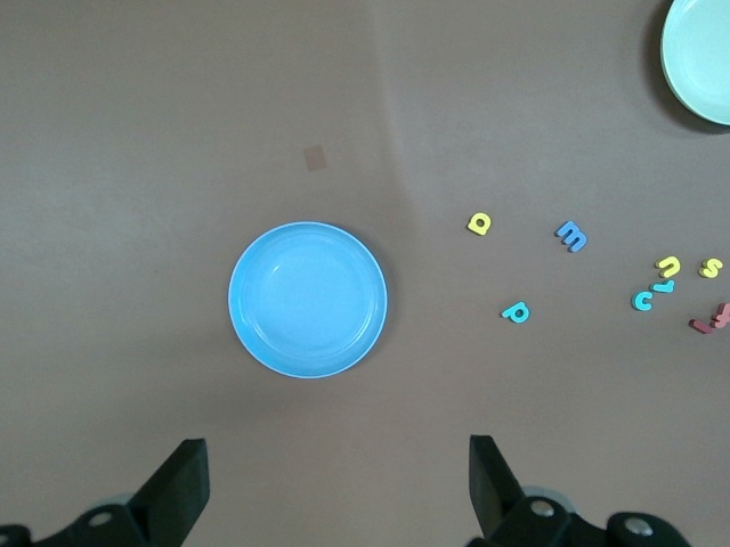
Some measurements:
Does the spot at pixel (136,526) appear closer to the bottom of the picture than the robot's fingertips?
Yes.
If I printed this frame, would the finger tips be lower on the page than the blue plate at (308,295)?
Yes.
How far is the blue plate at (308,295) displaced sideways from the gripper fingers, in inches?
Estimate: 2.7 inches to the left.
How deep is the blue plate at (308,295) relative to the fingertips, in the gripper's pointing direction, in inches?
Approx. 16.0 inches.
